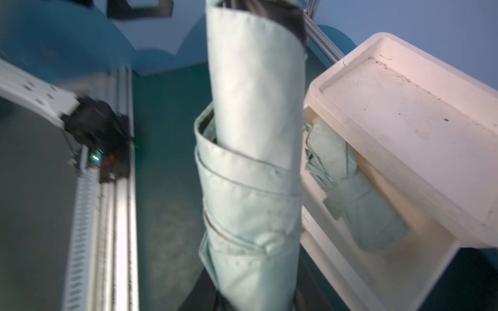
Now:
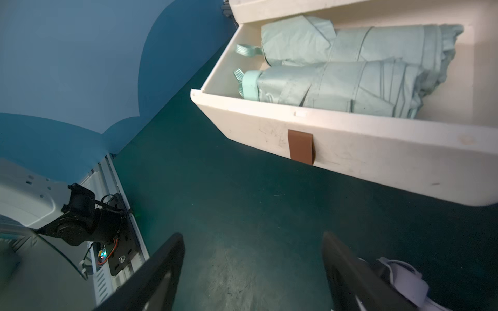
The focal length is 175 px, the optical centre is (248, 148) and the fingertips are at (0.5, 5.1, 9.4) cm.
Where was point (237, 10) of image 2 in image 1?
[311, 99]
